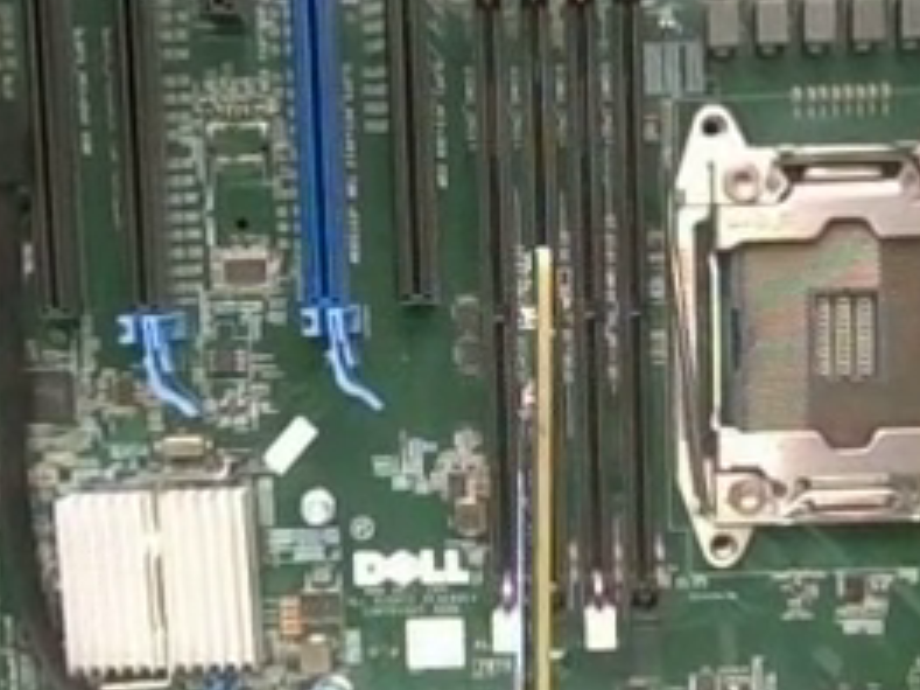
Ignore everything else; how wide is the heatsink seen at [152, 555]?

4.5 centimetres

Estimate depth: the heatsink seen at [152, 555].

31.5 centimetres

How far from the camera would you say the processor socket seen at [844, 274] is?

30.7 centimetres

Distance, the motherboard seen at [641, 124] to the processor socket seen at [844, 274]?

5.6 centimetres

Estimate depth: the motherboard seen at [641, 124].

30.7 centimetres

